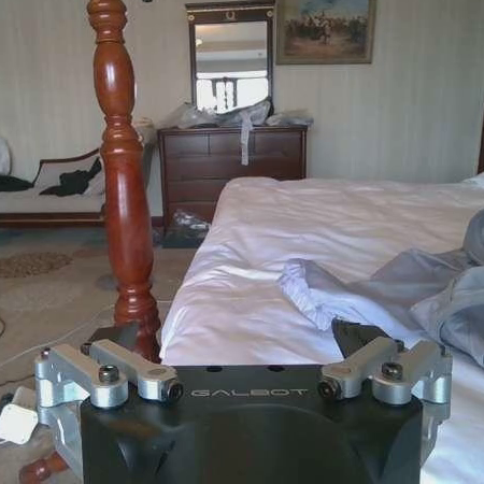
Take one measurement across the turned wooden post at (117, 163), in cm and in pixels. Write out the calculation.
Real span ≈ 7.3 cm
Opposite edges: (104, 165), (141, 162)
Span in the image = √((141 − 104)² + (165 − 162)²) = 37 px
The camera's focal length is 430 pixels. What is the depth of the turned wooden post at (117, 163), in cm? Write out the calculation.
Depth = focal length × real span ÷ span in the image = 430 × 7.3 ÷ 37 = 84.8 cm
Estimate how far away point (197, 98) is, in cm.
370.6
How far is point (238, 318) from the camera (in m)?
0.52
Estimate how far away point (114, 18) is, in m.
0.79
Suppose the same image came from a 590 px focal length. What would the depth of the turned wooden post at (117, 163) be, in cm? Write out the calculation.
Depth = focal length × real span ÷ span in the image = 590 × 7.3 ÷ 37 = 116.4 cm
